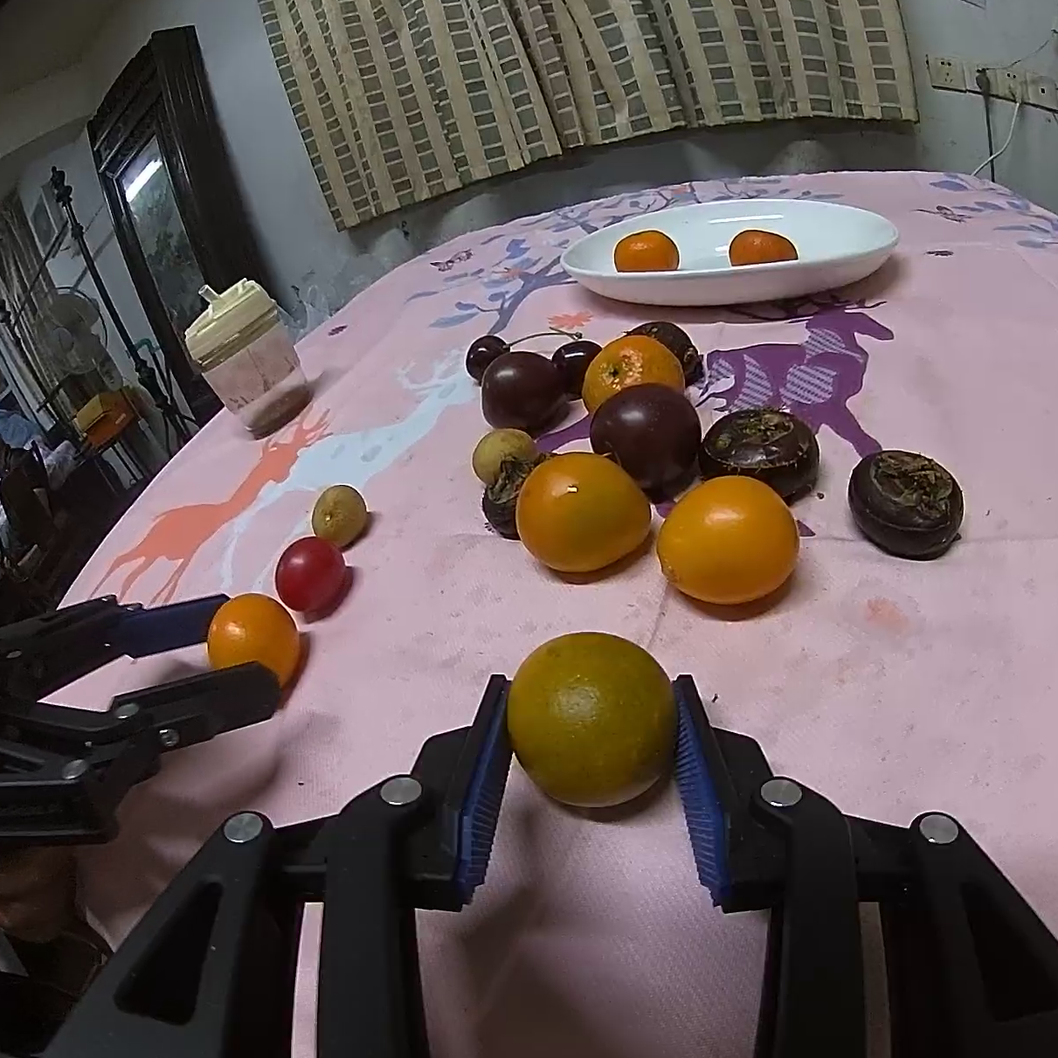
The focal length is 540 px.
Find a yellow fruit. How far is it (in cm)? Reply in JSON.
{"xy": [591, 710], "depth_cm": 9.6}
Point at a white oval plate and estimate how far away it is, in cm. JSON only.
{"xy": [699, 230], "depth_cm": 41.3}
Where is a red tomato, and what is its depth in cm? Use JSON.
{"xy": [310, 577], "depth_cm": 18.3}
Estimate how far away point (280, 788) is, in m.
0.135
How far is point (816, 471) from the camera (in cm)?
16.9
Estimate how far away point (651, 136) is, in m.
0.905
